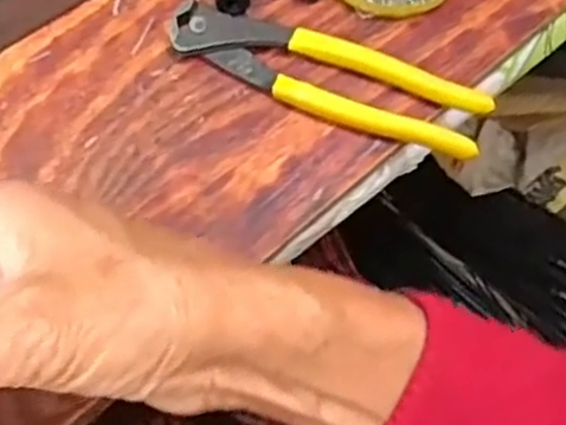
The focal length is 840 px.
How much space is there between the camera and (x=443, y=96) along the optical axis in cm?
41.7

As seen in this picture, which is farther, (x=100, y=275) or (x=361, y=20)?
(x=361, y=20)

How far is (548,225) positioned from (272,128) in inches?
31.92

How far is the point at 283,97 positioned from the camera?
16.52 inches

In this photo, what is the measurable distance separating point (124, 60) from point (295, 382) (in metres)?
0.234

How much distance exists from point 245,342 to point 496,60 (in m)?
0.256

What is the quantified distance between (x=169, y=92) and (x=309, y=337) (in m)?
0.214

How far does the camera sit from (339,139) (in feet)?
1.380

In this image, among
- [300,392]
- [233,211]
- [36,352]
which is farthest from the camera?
[233,211]

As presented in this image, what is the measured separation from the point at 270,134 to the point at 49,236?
0.632ft

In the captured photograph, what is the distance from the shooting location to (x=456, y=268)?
115.3 centimetres

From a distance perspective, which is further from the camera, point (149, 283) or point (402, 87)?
point (402, 87)

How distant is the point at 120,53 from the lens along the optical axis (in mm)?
434

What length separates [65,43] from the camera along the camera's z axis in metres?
0.435

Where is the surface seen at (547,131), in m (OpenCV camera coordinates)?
(0.351, -0.107, 1.092)

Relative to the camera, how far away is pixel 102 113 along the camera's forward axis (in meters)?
0.424

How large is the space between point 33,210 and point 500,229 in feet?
3.160

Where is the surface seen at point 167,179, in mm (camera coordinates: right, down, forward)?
(-57, -16, 413)

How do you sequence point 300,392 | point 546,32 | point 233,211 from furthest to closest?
point 546,32, point 233,211, point 300,392

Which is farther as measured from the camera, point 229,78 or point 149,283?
point 229,78

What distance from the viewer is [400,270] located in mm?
1169

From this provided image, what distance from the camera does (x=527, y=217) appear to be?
114.0 cm

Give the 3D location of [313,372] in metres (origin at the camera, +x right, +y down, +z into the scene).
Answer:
(0.009, 0.048, 0.256)
